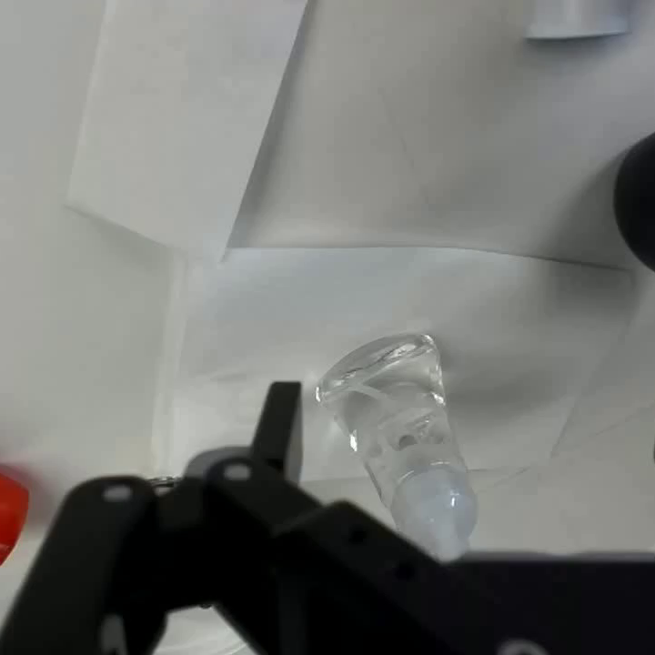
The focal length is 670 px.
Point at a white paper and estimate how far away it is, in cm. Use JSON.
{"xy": [192, 53], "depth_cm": 30.7}
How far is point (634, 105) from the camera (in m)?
0.369
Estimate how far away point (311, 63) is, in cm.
32.2
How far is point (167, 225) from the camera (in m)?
0.350
